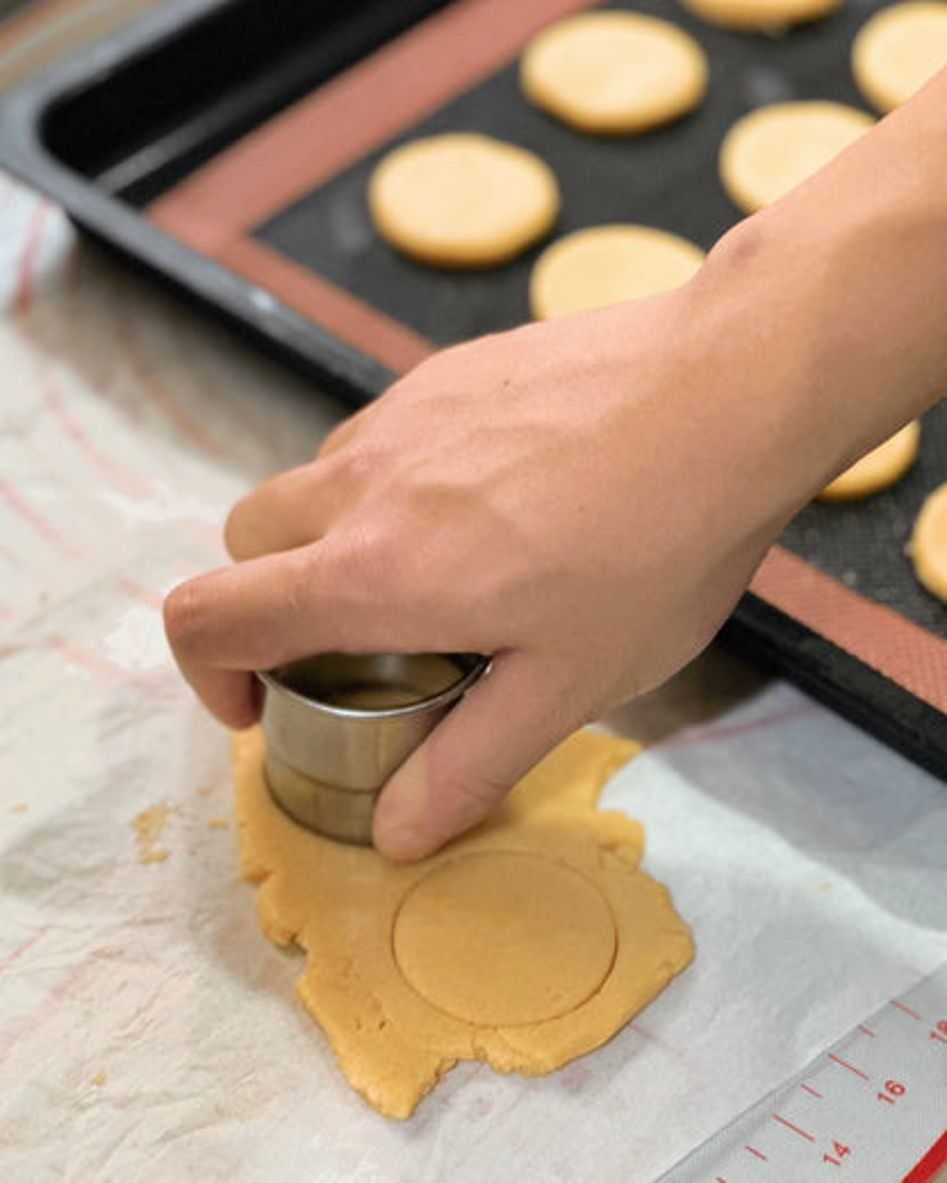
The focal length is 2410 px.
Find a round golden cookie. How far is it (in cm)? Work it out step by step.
Location: (504, 936)
Opposite edges: (392, 936), (615, 940)
Size in the image = √((615 - 392)² + (940 - 936)²) = 223 px
Physical size ≈ 5.3 cm
Distance = focal length · physical size / size in the image = 2410 · 5.3 / 223 = 57.3 cm
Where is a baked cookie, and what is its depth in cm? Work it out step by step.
Location: (463, 199)
Opposite edges: (369, 199), (558, 201)
Size in the image = √((558 - 369)² + (201 - 199)²) = 189 px
Physical size ≈ 6.0 cm
Distance = focal length · physical size / size in the image = 2410 · 6.0 / 189 = 76.5 cm
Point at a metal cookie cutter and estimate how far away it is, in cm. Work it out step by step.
Location: (351, 729)
Opposite edges: (274, 795), (472, 654)
Size in the image = √((472 - 274)² + (795 - 654)²) = 243 px
Physical size ≈ 5.8 cm
Distance = focal length · physical size / size in the image = 2410 · 5.8 / 243 = 57.5 cm
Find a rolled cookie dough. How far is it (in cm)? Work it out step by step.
Location: (467, 929)
Opposite edges: (267, 933), (681, 924)
Size in the image = √((681 - 267)² + (933 - 924)²) = 414 px
Physical size ≈ 9.9 cm
Distance = focal length · physical size / size in the image = 2410 · 9.9 / 414 = 57.6 cm
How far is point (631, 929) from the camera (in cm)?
57.8
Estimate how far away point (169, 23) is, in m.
0.791
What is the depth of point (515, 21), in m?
0.851
